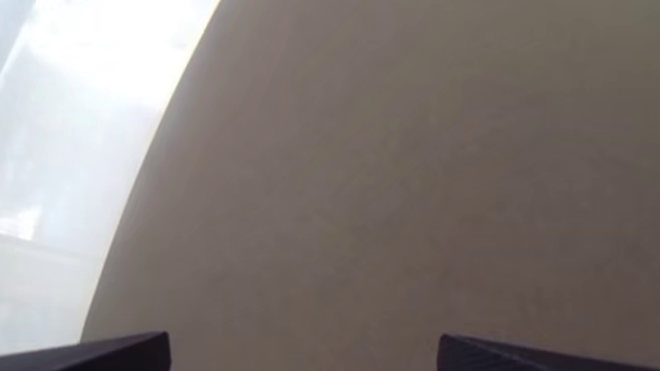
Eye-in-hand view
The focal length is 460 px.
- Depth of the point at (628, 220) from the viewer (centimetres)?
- 21.0 centimetres
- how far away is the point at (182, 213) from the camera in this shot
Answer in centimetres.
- 37.7 centimetres
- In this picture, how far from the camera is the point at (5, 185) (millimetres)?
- 440 millimetres
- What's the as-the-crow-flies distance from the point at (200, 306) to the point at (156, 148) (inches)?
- 6.7 inches
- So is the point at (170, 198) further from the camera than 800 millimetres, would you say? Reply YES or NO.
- NO
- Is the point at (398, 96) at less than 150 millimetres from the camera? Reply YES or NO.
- NO
